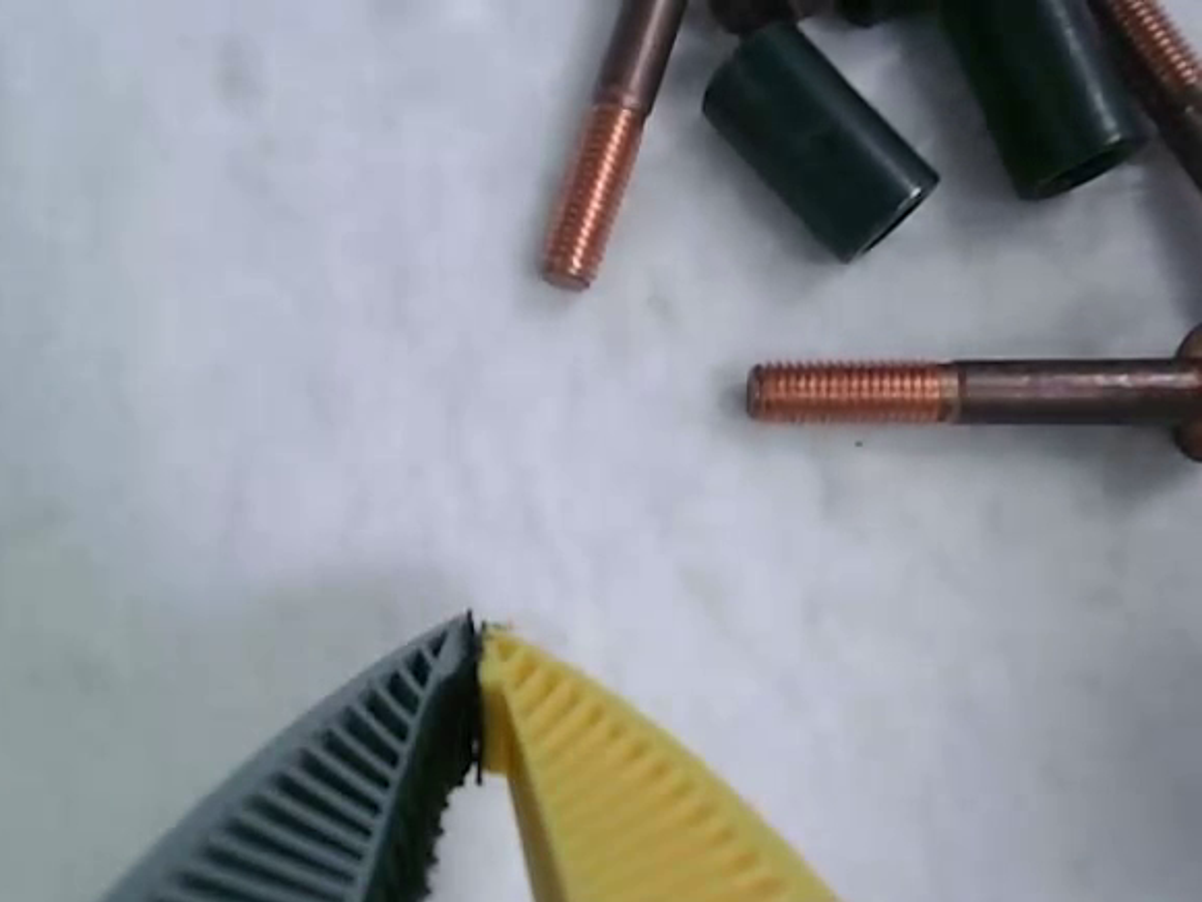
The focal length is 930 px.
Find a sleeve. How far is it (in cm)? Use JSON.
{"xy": [820, 139], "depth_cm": 12.9}
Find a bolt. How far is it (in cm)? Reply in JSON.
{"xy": [975, 387], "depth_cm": 13.0}
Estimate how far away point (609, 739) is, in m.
0.10
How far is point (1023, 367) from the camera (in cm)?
13.1
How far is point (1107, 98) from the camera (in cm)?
12.9
